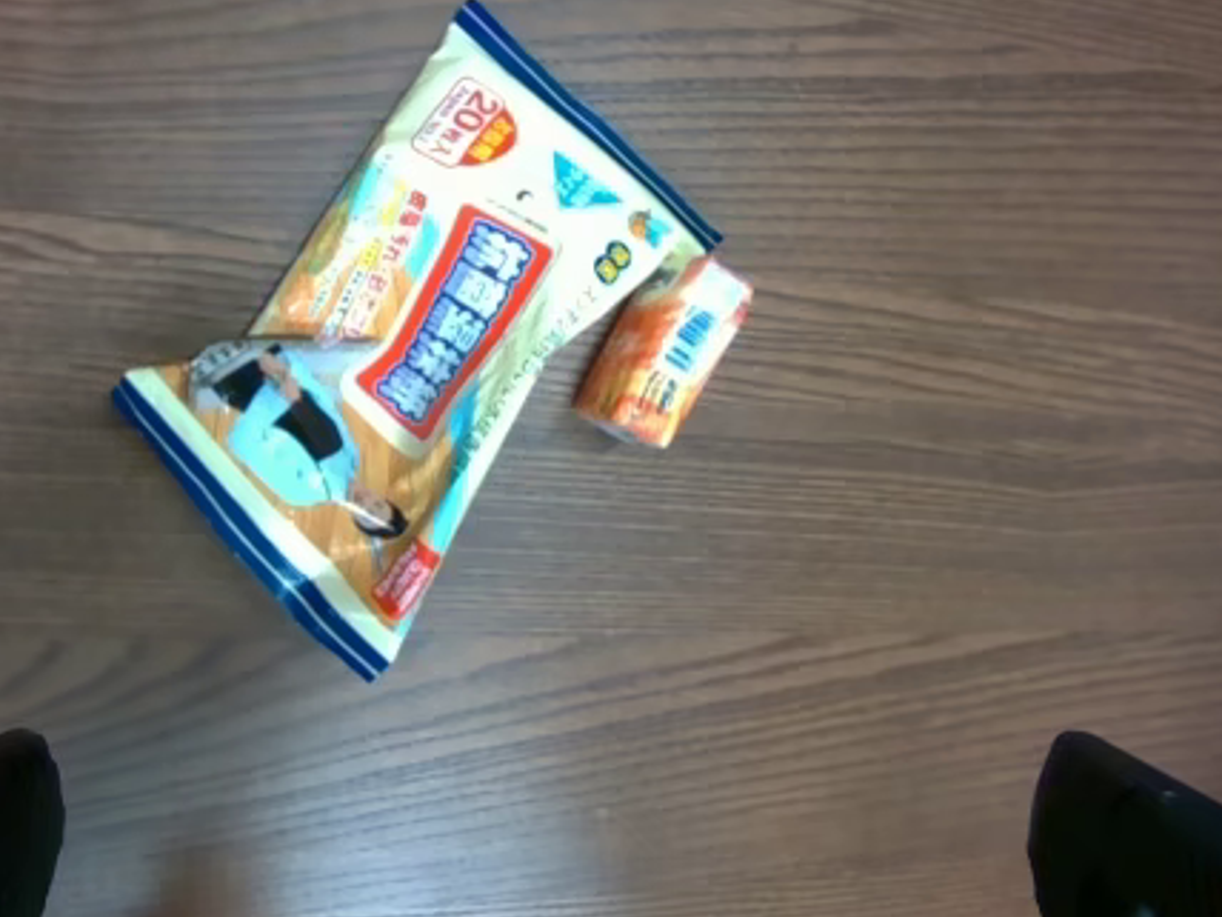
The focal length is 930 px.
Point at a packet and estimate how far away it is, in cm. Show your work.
Position in the image: (680, 321)
Edge pixels: (614, 432), (716, 260)
Size in pixels = sqrt((716 - 614)^2 + (432 - 260)^2) = 200 px
Real size ≈ 7.8 cm
Depth = focal length * real size / size in pixels = 930 * 7.8 / 200 = 36.3 cm
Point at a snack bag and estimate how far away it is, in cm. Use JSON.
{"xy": [326, 427], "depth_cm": 32.8}
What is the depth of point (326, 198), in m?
0.368
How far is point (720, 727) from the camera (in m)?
0.427
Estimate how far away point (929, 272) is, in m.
0.435
